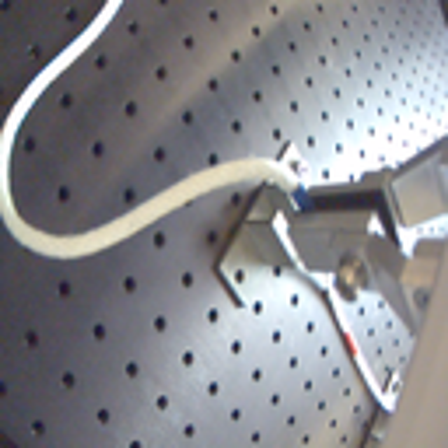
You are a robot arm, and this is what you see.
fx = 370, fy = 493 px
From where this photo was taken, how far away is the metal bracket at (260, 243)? Around 222 mm.
